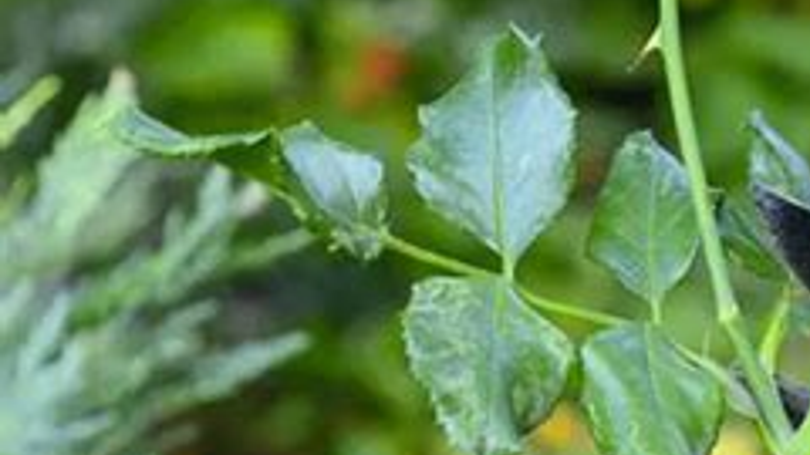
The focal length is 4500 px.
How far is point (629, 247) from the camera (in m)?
0.900
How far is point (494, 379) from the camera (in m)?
0.851
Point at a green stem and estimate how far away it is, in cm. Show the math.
Location: (491, 274)
Edge pixels: (386, 240), (619, 325)
Span in pixels = √((619 - 386)² + (325 - 240)²) = 248 px
Physical span ≈ 4.8 cm
Depth = focal length · physical span / span in pixels = 4500 · 4.8 / 248 = 87.1 cm
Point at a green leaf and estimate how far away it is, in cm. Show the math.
Location: (285, 173)
Edge pixels: (123, 112), (386, 217)
Span in pixels = √((386 - 123)² + (217 - 112)²) = 283 px
Physical span ≈ 5.5 cm
Depth = focal length · physical span / span in pixels = 4500 · 5.5 / 283 = 87.5 cm
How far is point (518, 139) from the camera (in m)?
0.885
